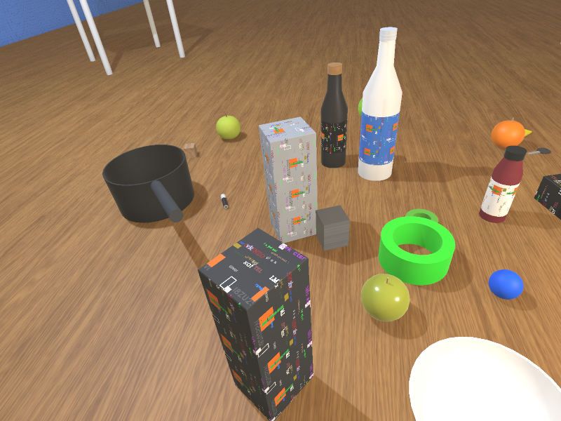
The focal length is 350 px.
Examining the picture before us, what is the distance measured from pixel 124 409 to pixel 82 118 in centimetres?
111.4

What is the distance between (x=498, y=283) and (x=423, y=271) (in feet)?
0.329

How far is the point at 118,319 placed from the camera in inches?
21.17

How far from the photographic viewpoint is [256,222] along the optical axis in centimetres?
70.0

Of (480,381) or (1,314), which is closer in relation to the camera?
(480,381)

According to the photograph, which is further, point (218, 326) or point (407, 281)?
point (407, 281)

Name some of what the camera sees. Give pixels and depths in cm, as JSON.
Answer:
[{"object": "ball", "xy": [505, 284], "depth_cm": 48.8}, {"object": "bottle", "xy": [334, 120], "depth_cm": 76.5}, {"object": "block", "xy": [332, 227], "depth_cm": 59.1}]

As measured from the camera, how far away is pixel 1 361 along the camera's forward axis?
497mm

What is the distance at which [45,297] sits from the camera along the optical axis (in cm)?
58.6

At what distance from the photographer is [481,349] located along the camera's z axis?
1.396ft

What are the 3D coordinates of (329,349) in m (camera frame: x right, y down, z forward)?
(0.066, 0.187, 0.472)

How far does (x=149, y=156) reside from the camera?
0.812 m

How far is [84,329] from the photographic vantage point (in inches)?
20.80

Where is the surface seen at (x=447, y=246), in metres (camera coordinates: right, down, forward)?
(0.258, 0.056, 0.538)

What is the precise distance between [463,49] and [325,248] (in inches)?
55.83

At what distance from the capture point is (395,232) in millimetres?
589

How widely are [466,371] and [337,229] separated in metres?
0.270

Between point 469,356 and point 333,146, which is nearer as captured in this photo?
point 469,356
